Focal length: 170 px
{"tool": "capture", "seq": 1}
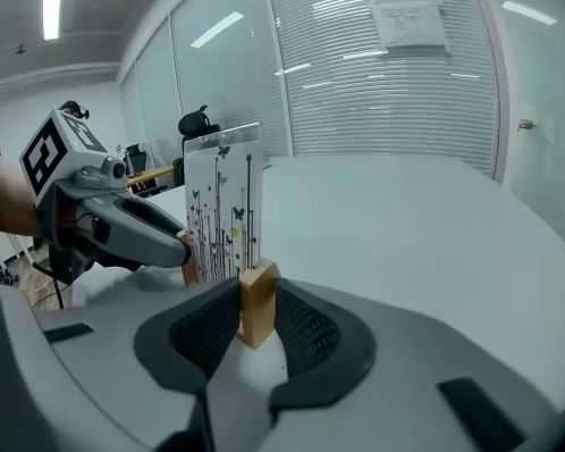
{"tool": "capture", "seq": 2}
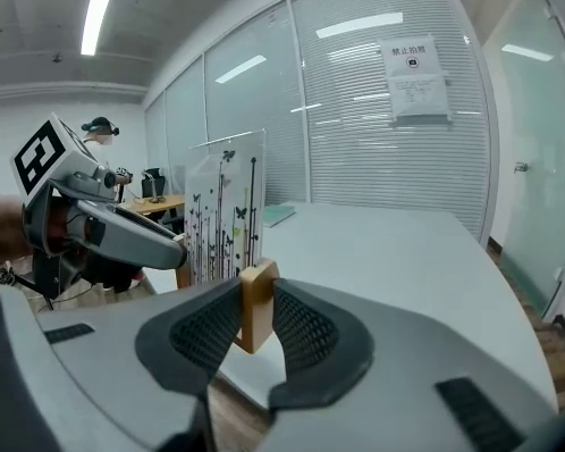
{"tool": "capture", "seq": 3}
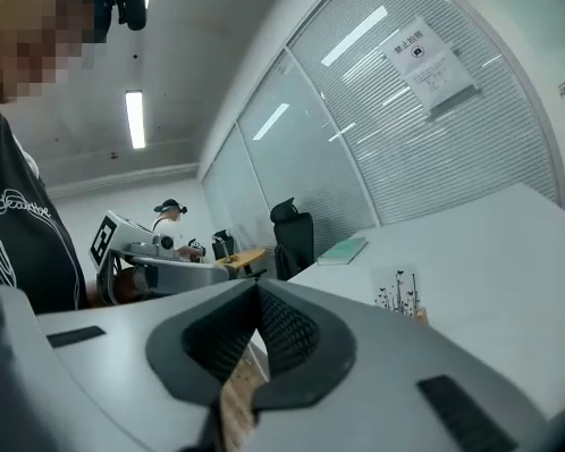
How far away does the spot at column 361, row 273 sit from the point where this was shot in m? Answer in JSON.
{"value_m": 0.625}
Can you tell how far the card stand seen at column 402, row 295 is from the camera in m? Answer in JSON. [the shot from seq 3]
{"value_m": 0.257}
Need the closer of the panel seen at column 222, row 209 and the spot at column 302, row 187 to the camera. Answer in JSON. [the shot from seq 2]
{"value": "panel seen at column 222, row 209"}
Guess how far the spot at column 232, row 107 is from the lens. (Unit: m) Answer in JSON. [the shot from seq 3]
{"value_m": 1.835}
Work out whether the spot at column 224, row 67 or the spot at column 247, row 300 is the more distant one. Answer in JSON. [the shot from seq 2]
{"value": "spot at column 224, row 67"}
